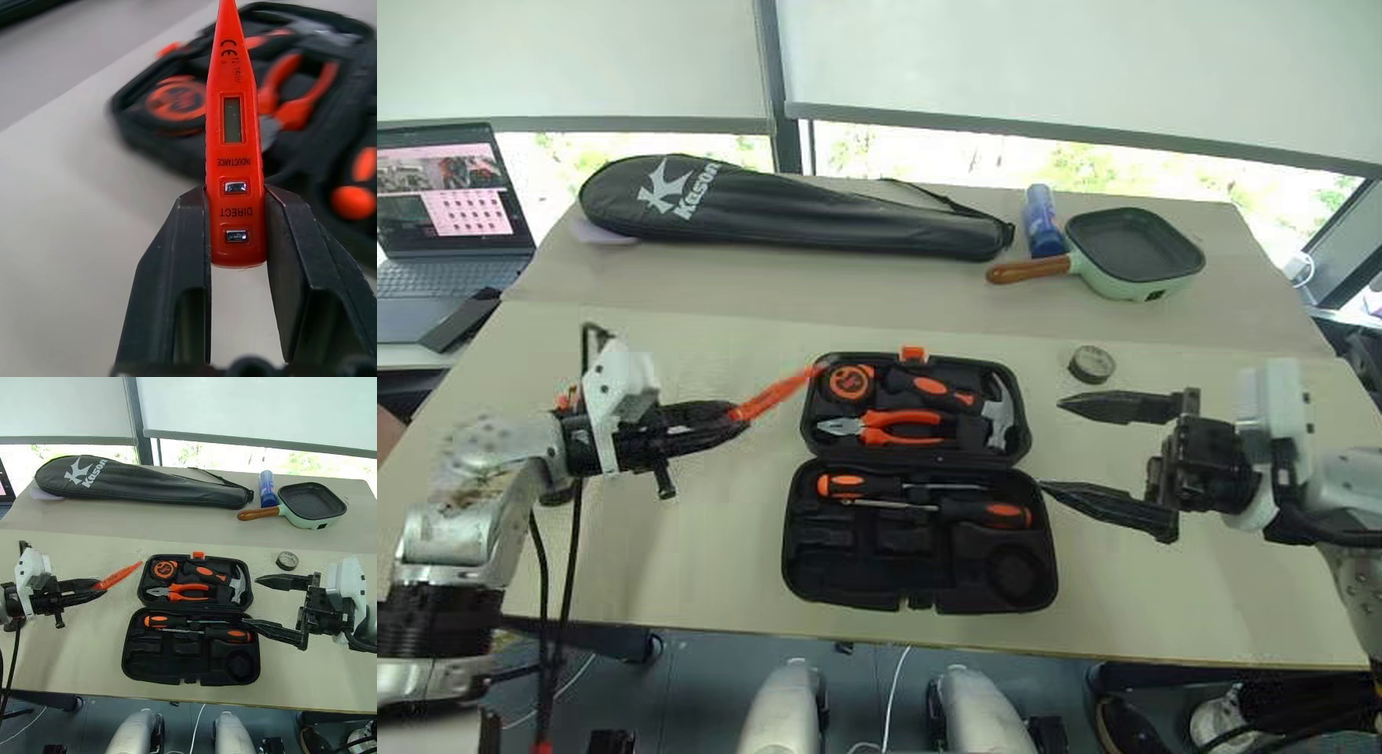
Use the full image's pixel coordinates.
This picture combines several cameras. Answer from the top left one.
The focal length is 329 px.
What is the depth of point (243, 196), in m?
0.090
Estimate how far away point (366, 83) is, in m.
0.234
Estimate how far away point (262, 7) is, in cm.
33.6
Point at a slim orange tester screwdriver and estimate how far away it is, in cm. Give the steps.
Pixel: (228, 121)
Opposite edges: (206, 126), (258, 123)
Apparent size = sqrt((258 - 206)^2 + (126 - 123)^2) = 52 px
Real size ≈ 1.6 cm
Distance from the camera = focal length * real size / apparent size = 329 * 1.6 / 52 = 10.1 cm
